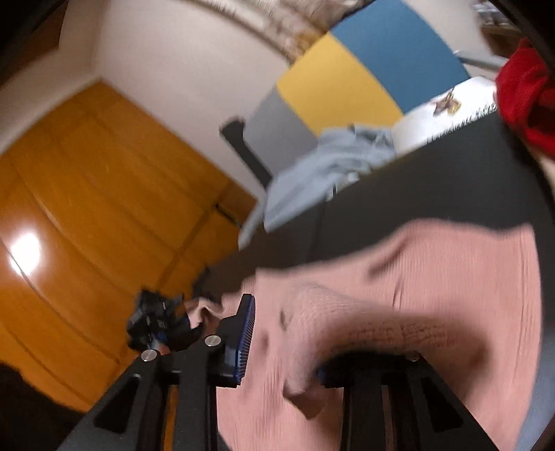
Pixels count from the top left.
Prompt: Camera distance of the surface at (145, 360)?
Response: Roughly 6.1 centimetres from the viewpoint.

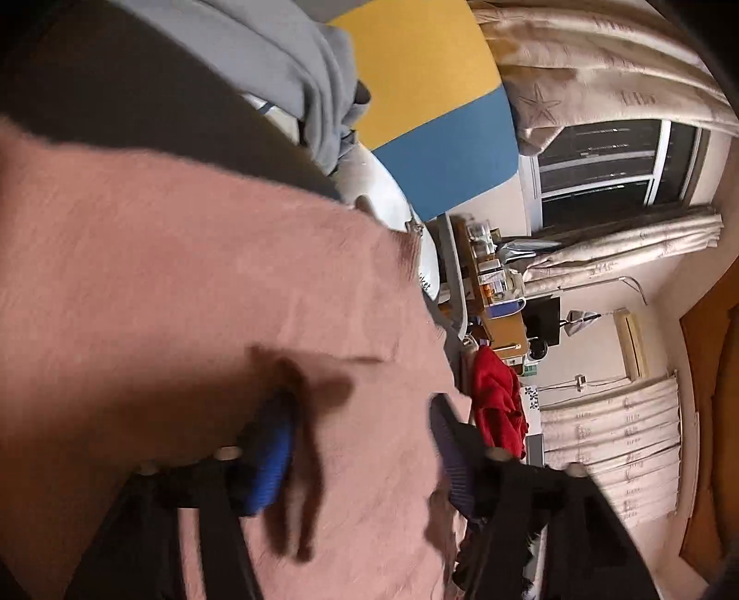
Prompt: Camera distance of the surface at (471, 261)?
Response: Roughly 125.2 centimetres from the viewpoint.

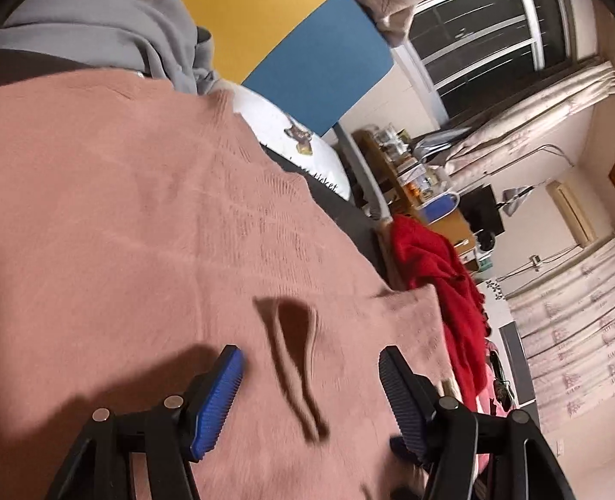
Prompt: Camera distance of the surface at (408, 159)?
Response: Roughly 126.6 centimetres from the viewpoint.

